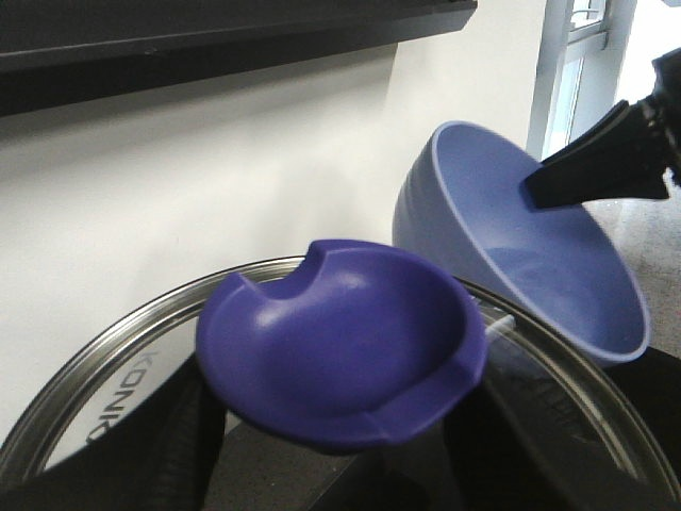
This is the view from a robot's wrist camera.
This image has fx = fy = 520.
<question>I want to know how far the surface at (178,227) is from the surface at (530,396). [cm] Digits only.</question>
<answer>29.0</answer>
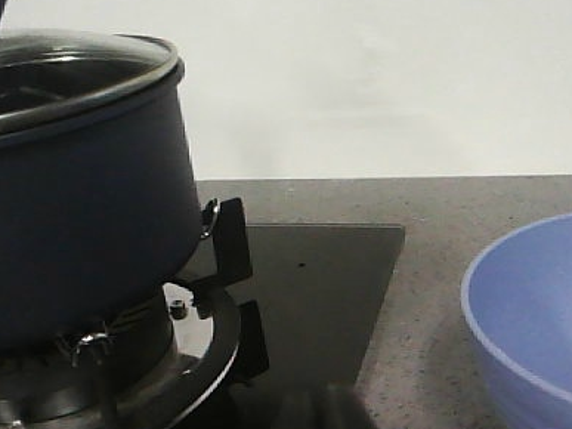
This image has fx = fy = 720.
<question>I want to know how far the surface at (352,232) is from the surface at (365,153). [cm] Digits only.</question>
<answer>11.9</answer>
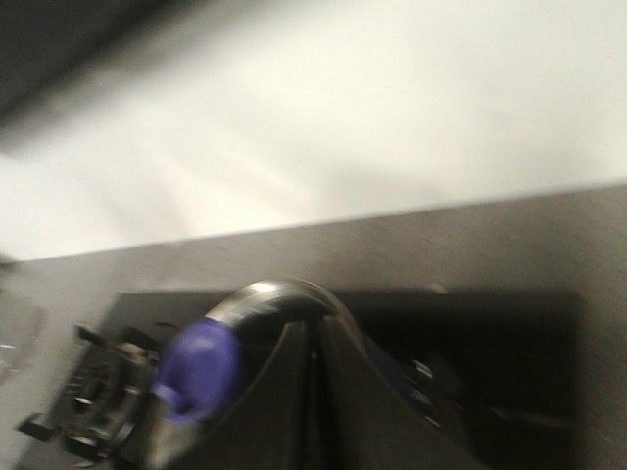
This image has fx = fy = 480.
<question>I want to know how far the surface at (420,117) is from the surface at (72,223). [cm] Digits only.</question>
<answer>68.7</answer>
